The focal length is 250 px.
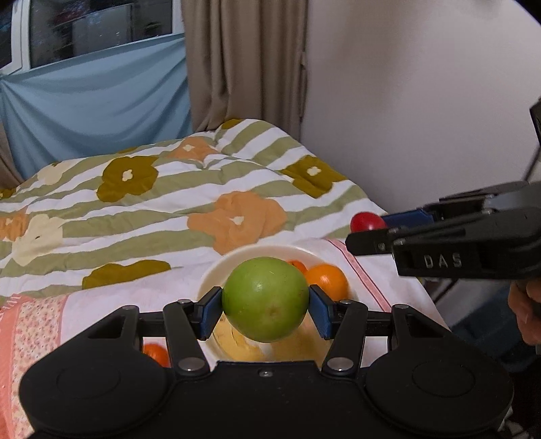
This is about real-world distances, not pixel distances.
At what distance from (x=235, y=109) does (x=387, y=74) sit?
2.315ft

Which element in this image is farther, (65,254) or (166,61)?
(166,61)

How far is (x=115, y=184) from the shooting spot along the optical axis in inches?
30.84

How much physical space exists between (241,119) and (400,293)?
1036 millimetres

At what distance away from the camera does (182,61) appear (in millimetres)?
1056

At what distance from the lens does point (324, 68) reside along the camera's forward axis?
1017 mm

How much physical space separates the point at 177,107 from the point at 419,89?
119.8 cm

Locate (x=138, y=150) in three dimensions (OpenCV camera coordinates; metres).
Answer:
(-0.600, -0.402, 1.037)

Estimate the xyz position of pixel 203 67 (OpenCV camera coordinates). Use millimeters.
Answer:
(-286, -770, 947)

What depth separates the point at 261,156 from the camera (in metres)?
1.01

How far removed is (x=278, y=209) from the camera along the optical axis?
0.74 m

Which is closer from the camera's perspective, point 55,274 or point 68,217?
point 55,274

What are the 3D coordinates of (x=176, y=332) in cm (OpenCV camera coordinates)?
(-3.1, 3.4, 8.0)

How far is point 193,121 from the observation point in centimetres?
118.2

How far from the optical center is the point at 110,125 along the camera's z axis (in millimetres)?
1096

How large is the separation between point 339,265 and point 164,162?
0.72 m

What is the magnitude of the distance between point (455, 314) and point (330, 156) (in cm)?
95.1

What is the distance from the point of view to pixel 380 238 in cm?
15.2

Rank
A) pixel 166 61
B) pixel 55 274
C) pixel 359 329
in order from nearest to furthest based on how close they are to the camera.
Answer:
pixel 359 329 < pixel 55 274 < pixel 166 61

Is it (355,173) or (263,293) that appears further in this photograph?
(355,173)

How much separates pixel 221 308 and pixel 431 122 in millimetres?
885

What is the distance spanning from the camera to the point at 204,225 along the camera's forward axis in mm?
687

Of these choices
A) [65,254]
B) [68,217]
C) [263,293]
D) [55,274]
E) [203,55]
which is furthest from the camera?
[203,55]
